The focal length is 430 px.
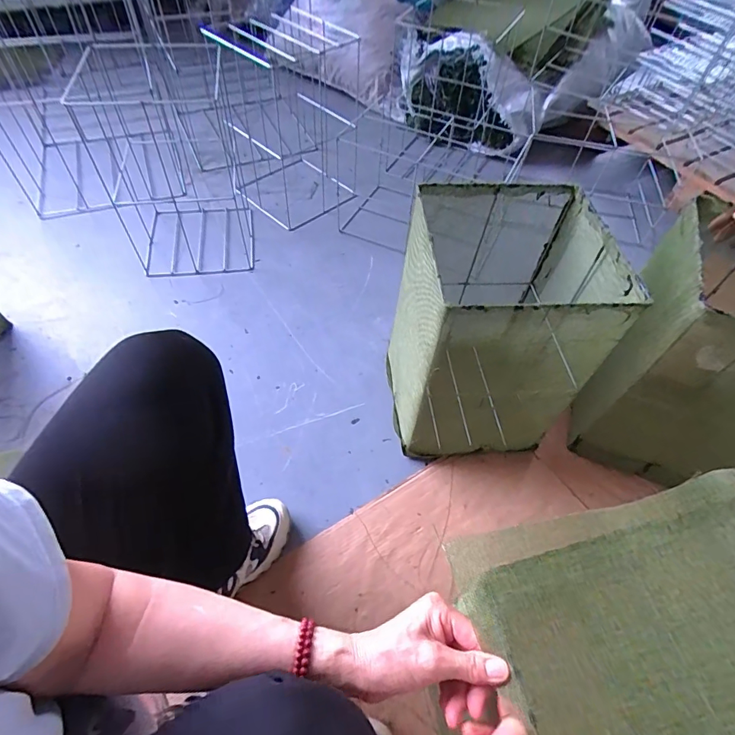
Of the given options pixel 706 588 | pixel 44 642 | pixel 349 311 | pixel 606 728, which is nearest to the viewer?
pixel 44 642

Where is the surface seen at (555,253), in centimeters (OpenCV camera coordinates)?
(34.4, -20.8, 79.8)

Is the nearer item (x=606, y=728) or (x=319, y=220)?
(x=606, y=728)

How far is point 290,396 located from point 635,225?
117.5 cm

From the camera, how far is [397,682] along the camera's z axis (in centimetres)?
32.4

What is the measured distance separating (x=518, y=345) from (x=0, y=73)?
1.590 meters

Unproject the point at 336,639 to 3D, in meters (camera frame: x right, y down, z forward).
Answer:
(-0.024, 0.217, 0.347)

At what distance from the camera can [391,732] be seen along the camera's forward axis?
1.986ft

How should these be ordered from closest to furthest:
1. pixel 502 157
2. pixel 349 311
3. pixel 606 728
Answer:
pixel 606 728, pixel 349 311, pixel 502 157

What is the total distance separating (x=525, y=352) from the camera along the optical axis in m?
0.613

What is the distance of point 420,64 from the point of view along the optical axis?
1556 mm

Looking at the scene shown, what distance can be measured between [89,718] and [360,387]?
2.170 ft

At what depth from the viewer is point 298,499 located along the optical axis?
0.798 metres

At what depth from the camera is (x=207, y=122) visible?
5.356 feet

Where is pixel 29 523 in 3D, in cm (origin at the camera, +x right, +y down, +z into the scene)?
(-22.5, 10.4, 29.0)

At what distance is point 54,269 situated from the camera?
110.6 cm

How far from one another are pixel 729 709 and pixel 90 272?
1.315 metres

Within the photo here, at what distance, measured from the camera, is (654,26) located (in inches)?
55.99

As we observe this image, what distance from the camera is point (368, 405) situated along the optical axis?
0.925 meters

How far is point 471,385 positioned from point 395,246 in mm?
646

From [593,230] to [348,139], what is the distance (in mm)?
773

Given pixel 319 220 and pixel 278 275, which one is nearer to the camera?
pixel 278 275

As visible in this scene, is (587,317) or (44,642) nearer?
(44,642)
